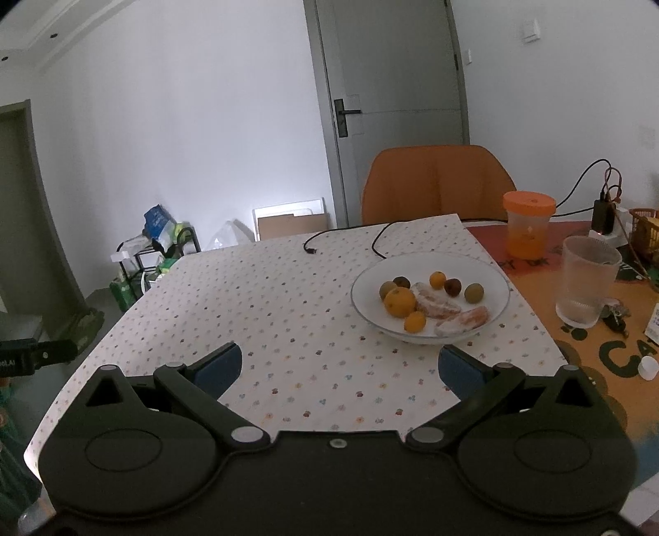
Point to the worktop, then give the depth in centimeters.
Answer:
(288, 322), 41.8 centimeters

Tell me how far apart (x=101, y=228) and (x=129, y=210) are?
1.249 ft

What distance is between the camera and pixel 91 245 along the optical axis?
2.000m

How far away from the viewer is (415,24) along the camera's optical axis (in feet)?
4.350

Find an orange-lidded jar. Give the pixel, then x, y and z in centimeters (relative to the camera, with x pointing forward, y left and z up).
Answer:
(528, 225), at (44.7, -32.0, 8.3)

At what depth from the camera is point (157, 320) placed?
0.465 metres

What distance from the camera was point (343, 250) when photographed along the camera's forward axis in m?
0.606

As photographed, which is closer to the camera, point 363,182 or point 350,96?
point 350,96

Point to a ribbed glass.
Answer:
[587,280]

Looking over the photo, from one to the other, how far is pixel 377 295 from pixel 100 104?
2.469m

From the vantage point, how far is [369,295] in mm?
407

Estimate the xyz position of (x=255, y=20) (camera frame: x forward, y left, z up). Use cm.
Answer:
(133.3, 50.8, 152.8)

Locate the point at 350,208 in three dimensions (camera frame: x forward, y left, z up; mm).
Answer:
(1874, -69, 403)

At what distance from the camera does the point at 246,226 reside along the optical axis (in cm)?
194.7

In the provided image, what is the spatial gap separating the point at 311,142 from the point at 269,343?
1586 millimetres

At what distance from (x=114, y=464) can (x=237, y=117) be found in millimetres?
1958

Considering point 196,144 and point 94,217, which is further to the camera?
point 94,217

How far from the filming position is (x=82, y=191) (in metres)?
1.781

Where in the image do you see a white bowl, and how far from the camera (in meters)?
(494, 280), 0.376 meters

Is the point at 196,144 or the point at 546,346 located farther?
the point at 196,144

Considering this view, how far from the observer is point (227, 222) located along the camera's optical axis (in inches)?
70.45
